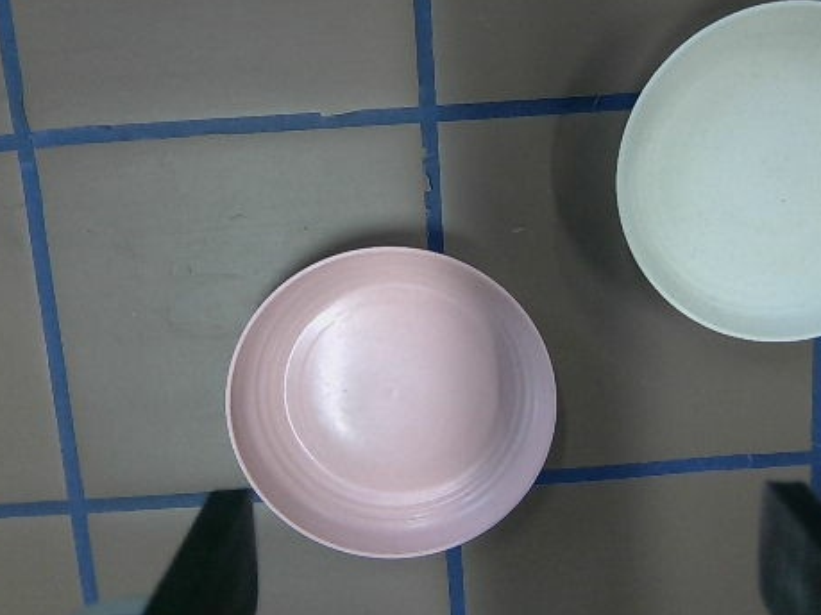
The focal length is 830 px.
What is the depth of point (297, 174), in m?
0.505
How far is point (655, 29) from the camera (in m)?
0.493
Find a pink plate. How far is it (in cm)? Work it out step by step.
Location: (389, 399)
Opposite edges: (226, 403), (555, 403)
Size in pixels = 555 − 226 = 329 px
Actual size ≈ 20.7 cm
Depth = focal length × actual size ÷ size in pixels = 830 × 20.7 ÷ 329 = 52.2 cm
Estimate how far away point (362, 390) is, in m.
0.528
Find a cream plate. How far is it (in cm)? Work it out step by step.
Location: (786, 168)
Opposite edges: (787, 0), (787, 340)
Size in pixels = 340 − 0 = 340 px
Actual size ≈ 20.4 cm
Depth = focal length × actual size ÷ size in pixels = 830 × 20.4 ÷ 340 = 49.8 cm
